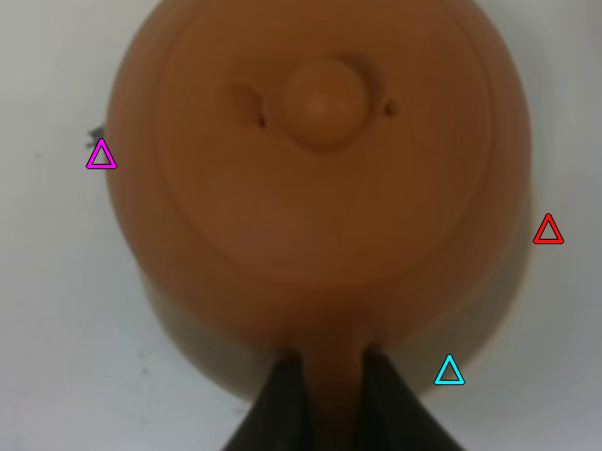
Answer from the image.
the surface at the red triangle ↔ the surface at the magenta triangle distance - 13 centimetres
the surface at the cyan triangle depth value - 17 centimetres
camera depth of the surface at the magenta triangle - 18 centimetres
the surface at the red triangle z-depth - 17 centimetres
